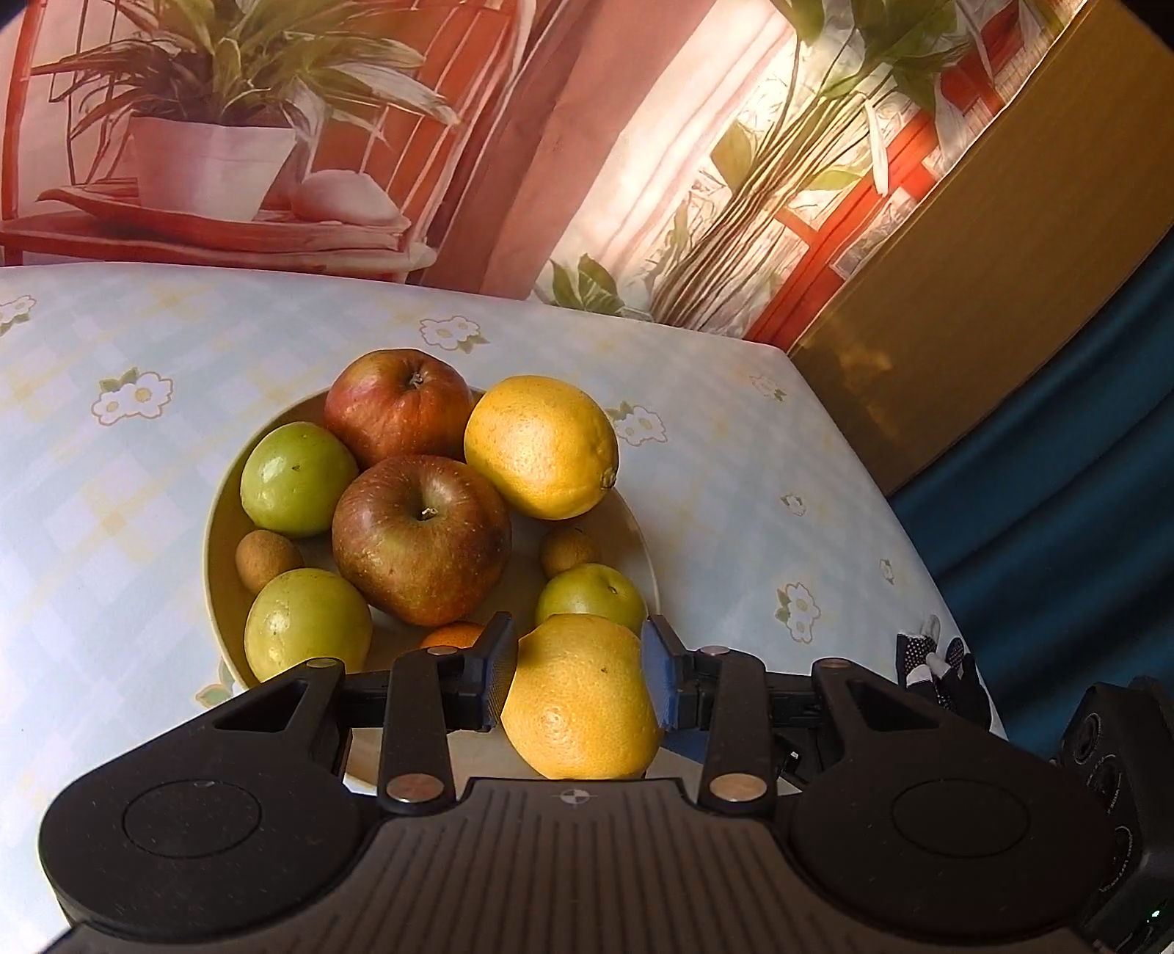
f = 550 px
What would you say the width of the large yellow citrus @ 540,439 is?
My estimate is 6.0 centimeters.
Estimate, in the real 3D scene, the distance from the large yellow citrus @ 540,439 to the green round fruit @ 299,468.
They're about 9.0 centimeters apart.
